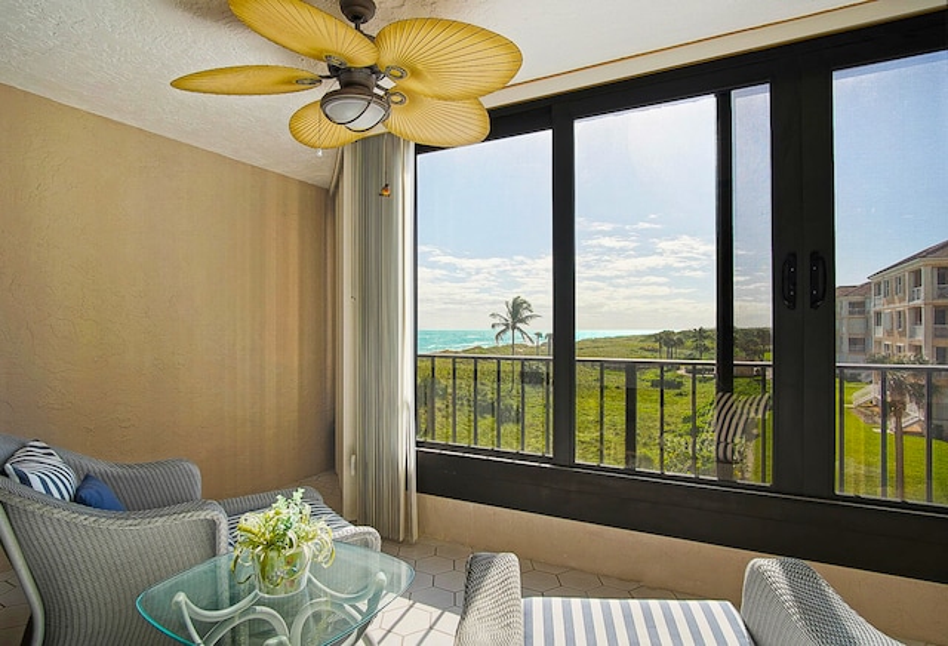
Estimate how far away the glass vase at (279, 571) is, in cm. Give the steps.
Edges: (254, 566), (310, 566)
Physical size ≈ 15.8 cm
Size in pixels = 310 - 254 = 56 px
Focal length ≈ 520 px
Depth = focal length · physical size / size in pixels = 520 · 15.8 / 56 = 146.7 cm
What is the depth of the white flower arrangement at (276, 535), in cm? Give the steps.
Edges: (230, 568), (312, 513)
Physical size ≈ 27.8 cm
Size in pixels = √((312 - 230)² + (568 - 513)²) = 99 px
Depth = focal length · physical size / size in pixels = 520 · 27.8 / 99 = 146.0 cm
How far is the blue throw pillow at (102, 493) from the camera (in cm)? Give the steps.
Edges: (75, 491), (124, 508)
Physical size ≈ 17.6 cm
Size in pixels = √((124 - 75)² + (508 - 491)²) = 52 px
Depth = focal length · physical size / size in pixels = 520 · 17.6 / 52 = 176.0 cm
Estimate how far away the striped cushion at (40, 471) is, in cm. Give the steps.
Edges: (11, 455), (78, 485)
Physical size ≈ 24.0 cm
Size in pixels = √((78 - 11)² + (485 - 455)²) = 73 px
Depth = focal length · physical size / size in pixels = 520 · 24.0 / 73 = 171.0 cm
